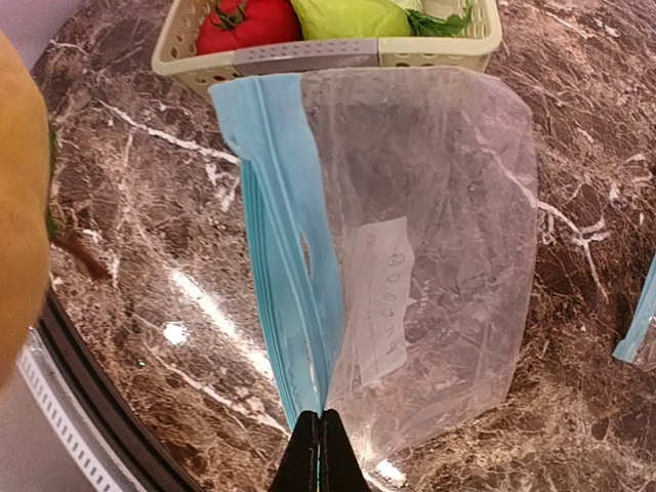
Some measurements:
- How far is it from pixel (139, 257) over to pixel (194, 51)? I need it in millimeters.
- ~170 mm
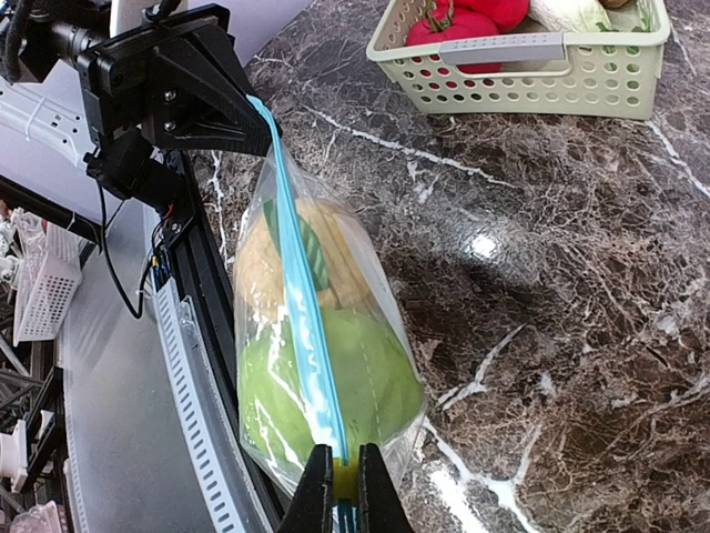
- How far is it from pixel (561, 74) over to pixel (143, 384)? I need it in millimeters.
- ~514 mm
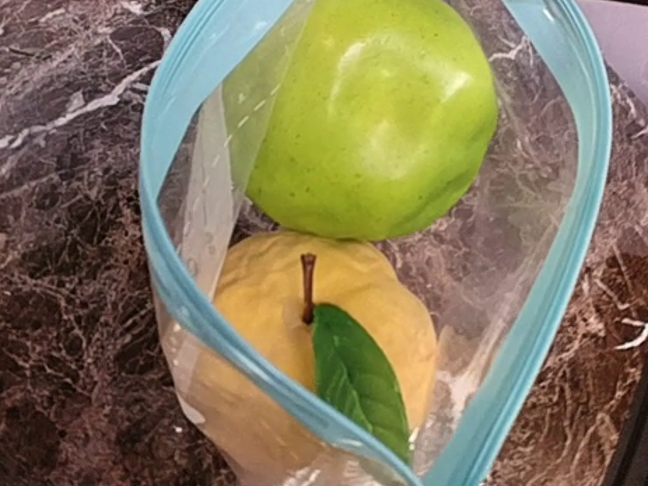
- How far is it from pixel (2, 90) over to pixel (77, 436)? I need it in millimeters.
- ~163 mm
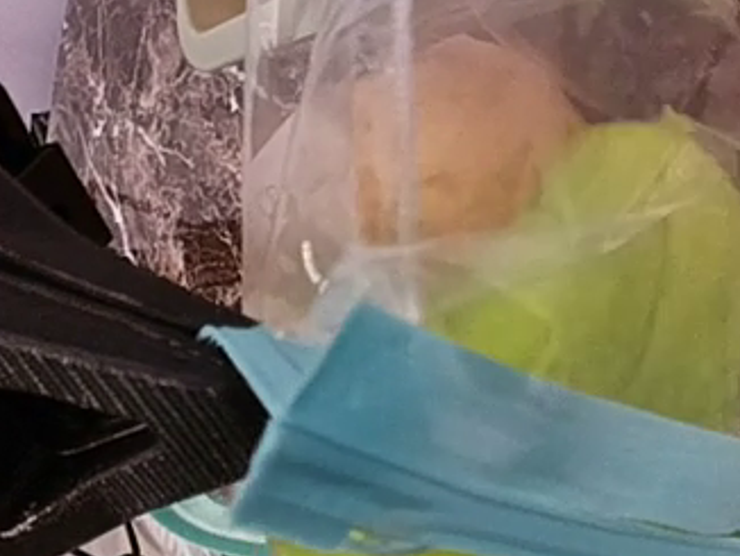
- How far is it from pixel (107, 464) over to pixel (12, 139)? I need it in millimeters.
- ~85 mm
